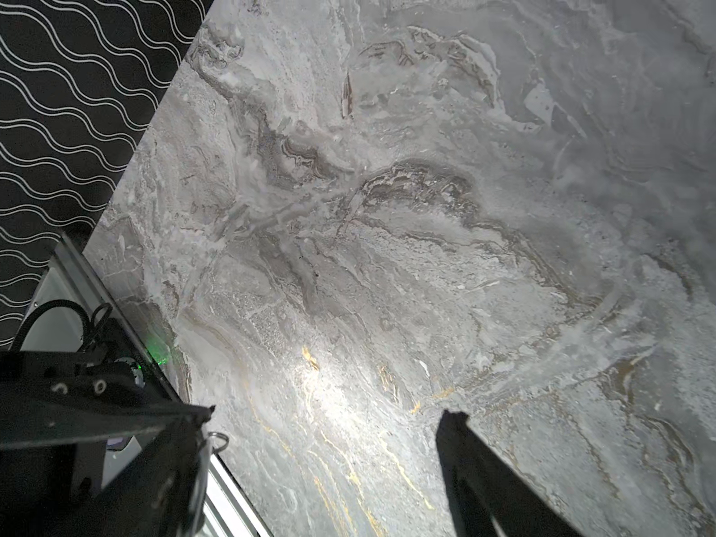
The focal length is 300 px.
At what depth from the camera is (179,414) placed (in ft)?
0.382

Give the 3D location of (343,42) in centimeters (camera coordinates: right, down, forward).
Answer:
(-1.9, -25.0, 34.9)

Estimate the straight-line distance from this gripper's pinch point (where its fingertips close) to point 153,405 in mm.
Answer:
87

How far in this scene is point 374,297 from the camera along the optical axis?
1.033ft

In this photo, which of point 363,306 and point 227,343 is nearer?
point 363,306

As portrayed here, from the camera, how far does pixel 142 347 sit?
1.293ft

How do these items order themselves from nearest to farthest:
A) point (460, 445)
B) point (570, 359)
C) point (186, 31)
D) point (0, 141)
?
1. point (460, 445)
2. point (570, 359)
3. point (0, 141)
4. point (186, 31)

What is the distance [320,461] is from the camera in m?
0.315

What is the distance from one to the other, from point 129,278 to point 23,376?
0.353 m

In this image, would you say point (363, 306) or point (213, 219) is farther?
point (213, 219)

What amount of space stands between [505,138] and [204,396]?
0.427 m

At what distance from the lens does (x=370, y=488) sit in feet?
0.985

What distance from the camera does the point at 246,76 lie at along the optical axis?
1.265ft

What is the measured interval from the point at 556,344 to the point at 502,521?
23.9 centimetres

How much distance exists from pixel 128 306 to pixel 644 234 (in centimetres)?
58.8

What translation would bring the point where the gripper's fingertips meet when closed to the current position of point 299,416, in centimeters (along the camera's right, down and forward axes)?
(-5.1, 10.3, 23.1)

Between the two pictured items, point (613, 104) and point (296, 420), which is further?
point (296, 420)

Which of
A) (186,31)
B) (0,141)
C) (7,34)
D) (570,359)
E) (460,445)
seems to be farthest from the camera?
(186,31)

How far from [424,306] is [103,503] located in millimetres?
271

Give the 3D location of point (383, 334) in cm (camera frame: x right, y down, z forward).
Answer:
(2.3, 6.2, 30.9)

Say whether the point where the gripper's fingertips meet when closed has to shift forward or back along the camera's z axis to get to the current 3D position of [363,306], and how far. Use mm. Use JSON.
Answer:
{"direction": "forward", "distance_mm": 223}

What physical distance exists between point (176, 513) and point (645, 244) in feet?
1.099

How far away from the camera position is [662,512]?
249 mm

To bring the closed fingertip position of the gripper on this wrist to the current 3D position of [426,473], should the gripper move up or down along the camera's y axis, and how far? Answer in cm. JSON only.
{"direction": "down", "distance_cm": 12.6}

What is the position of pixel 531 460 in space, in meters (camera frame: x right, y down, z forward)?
(0.137, 0.145, 0.270)

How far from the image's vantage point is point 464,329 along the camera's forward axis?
0.291 meters

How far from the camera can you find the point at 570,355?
0.270 metres
